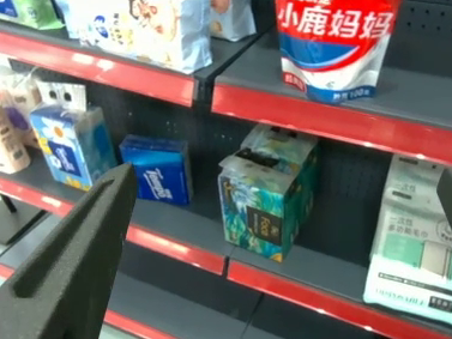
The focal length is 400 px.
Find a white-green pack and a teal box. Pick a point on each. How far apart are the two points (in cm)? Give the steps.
White-green pack: pixel (417, 280), depth ~ 71.1 cm
Teal box: pixel (73, 137), depth ~ 80.8 cm
Difference across the image ~ 72.1 cm
Depth difference = 80.8 - 71.1 = 9.7 cm
Total distance = sqrt(difference across the image**2 + depth difference**2) = sqrt(72.1**2 + 9.7**2) = 72.7 cm
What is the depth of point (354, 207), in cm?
89.9
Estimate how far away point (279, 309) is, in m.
1.096
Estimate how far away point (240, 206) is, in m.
0.733
